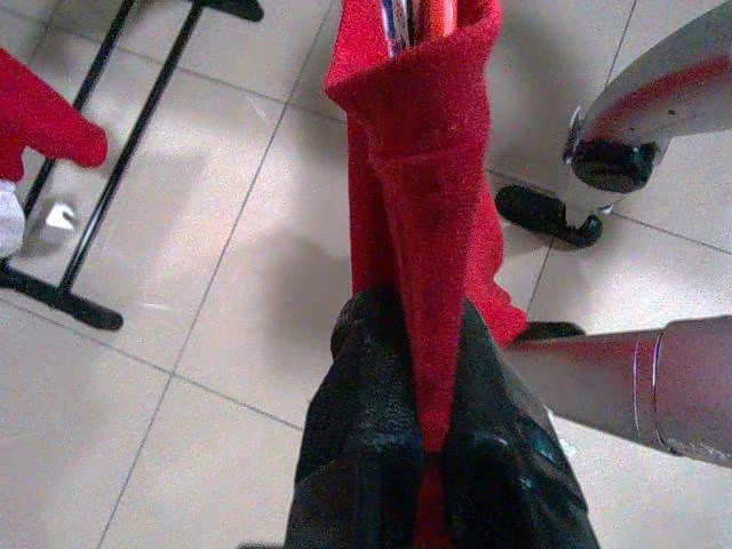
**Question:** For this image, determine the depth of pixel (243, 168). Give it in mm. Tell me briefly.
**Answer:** 875 mm from the camera.

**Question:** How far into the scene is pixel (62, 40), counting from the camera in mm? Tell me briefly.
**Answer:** Somewhere near 951 mm.

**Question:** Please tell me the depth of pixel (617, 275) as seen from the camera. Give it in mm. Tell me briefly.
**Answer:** Approximately 778 mm.

